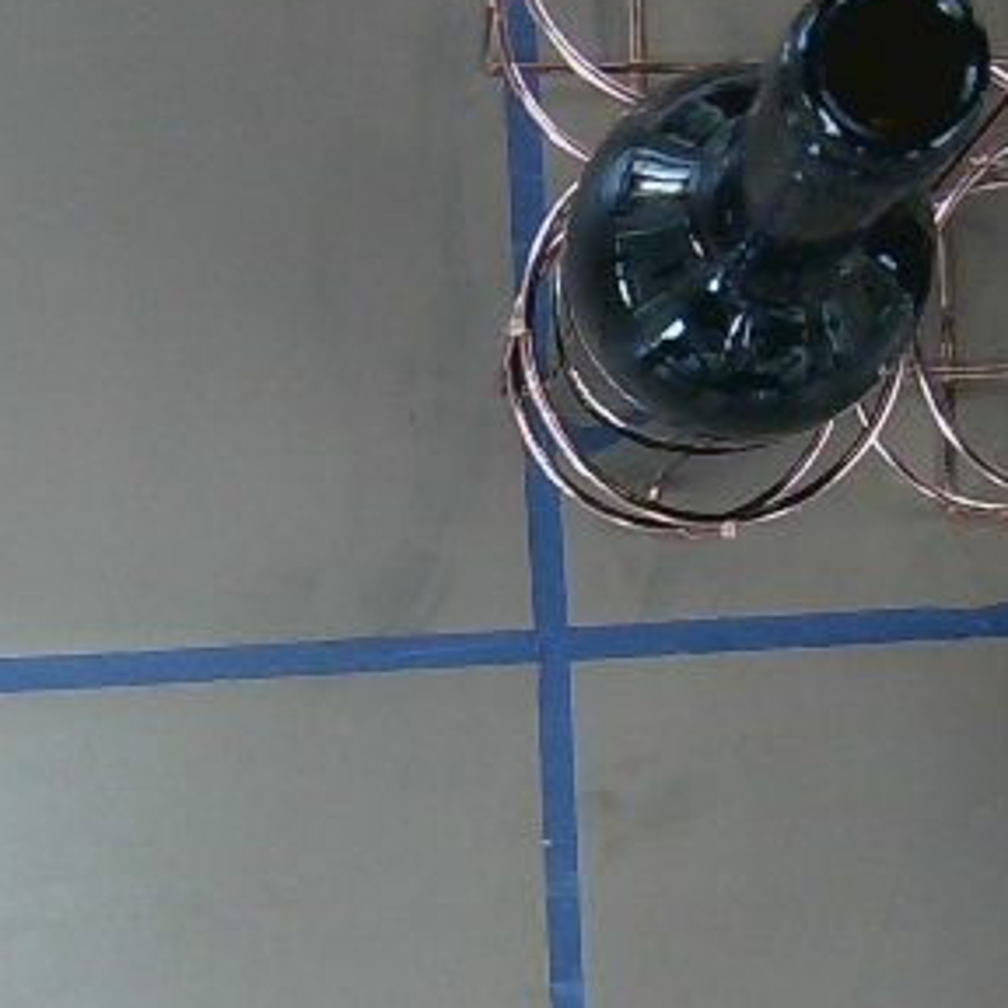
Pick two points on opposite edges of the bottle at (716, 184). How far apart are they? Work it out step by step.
Physical span ≈ 6.6 cm
Opposite edges: (596, 149), (932, 248)
Apparent span = √((932 - 596)² + (248 - 149)²) = 350 px
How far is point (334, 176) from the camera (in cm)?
45.8
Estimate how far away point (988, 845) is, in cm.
48.7
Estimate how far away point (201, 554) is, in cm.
46.7
